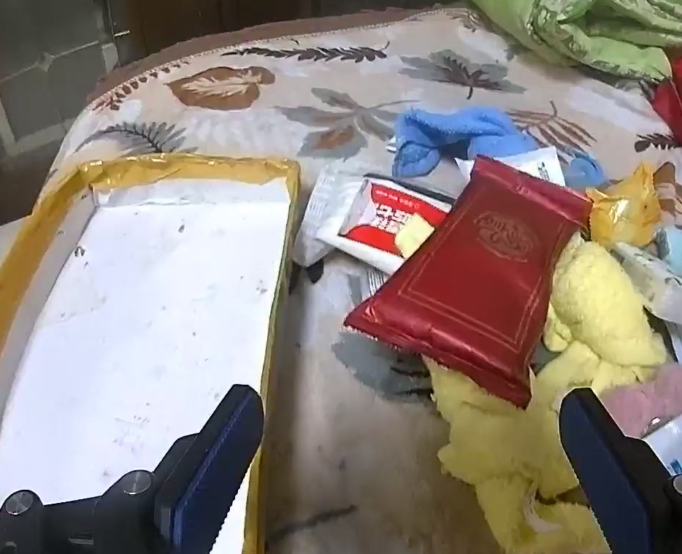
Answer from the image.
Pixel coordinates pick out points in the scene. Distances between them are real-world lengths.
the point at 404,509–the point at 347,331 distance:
0.104 m.
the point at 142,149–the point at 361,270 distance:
0.258 m.
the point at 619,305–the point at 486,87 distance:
0.359 m.
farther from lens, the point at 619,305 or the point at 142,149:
The point at 142,149.
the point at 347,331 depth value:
0.251 m.
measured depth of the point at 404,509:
0.181 m.
